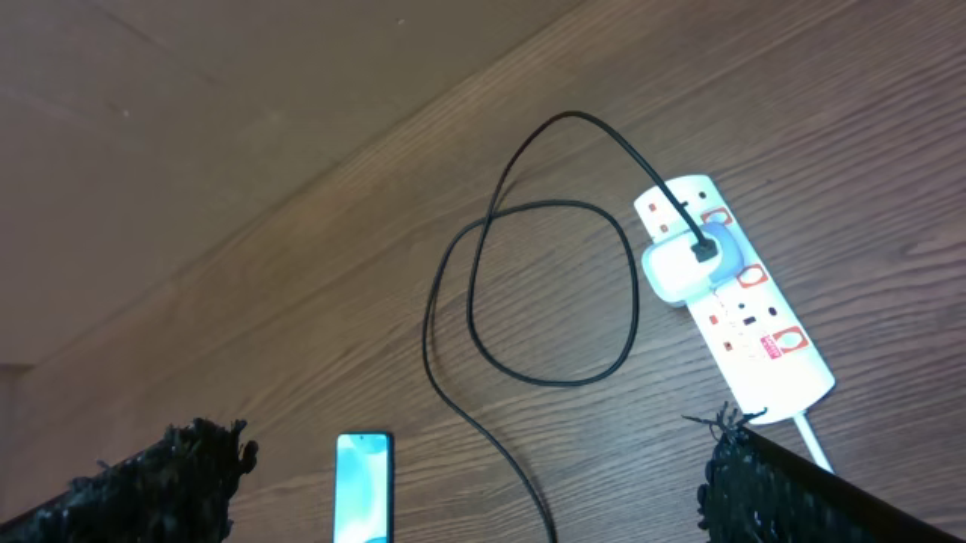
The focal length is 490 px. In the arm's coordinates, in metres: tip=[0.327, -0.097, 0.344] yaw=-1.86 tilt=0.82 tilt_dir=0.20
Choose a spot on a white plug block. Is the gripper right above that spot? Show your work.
White plug block: pixel (766, 355)
Spot straight below the gripper: (675, 417)
Gap right in the image ≈ 0.070 m
Gap up in the image ≈ 0.046 m
Image right, in the arm's axes = (cos(yaw), sin(yaw)) = (cos(-1.86), sin(-1.86)) = (-0.285, -0.958)
Image up, in the arm's axes = (-sin(yaw), cos(yaw)) = (0.958, -0.285)
Move = gap right · image right + gap up · image up = 0.070 · (-0.285, -0.958) + 0.046 · (0.958, -0.285) = (0.024, -0.080) m
Goal = tip + move = (0.327, -0.097) + (0.024, -0.080) = (0.351, -0.177) m
Distance to move = √(0.024² + (-0.080)²) = 0.084 m
Lined up (within 0.02 m)? 0.084 ≥ 0.02, so no
